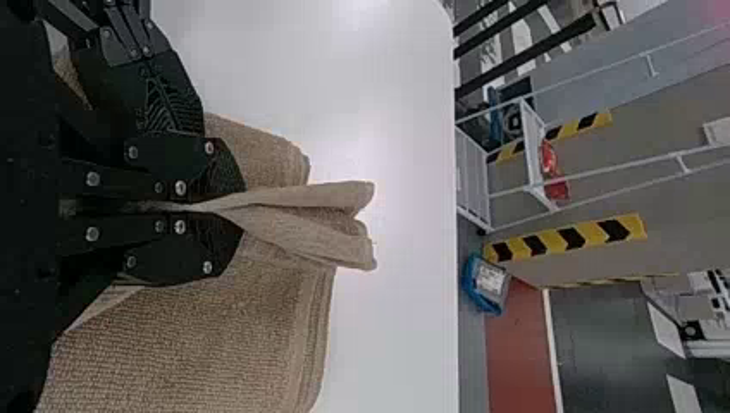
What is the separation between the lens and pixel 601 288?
3783mm

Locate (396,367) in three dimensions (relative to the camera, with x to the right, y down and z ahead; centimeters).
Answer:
(2.5, 15.3, 35.2)

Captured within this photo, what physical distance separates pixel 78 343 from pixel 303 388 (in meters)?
0.140

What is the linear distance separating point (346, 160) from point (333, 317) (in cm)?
15.4

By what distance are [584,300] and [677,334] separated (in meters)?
4.642

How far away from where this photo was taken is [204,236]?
0.596ft

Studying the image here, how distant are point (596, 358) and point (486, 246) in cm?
185.3

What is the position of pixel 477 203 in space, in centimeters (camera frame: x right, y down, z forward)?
(62.0, -0.6, 216.4)

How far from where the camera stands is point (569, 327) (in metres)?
2.869

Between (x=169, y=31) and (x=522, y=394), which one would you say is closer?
(x=169, y=31)

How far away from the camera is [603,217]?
70.30 inches

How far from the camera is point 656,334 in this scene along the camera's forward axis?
16.660ft

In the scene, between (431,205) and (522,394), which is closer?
(431,205)

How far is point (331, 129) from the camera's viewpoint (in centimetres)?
37.4

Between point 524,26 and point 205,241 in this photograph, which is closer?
point 205,241

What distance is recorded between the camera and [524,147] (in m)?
2.244

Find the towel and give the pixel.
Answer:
(296,224)

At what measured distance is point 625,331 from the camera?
3961 millimetres
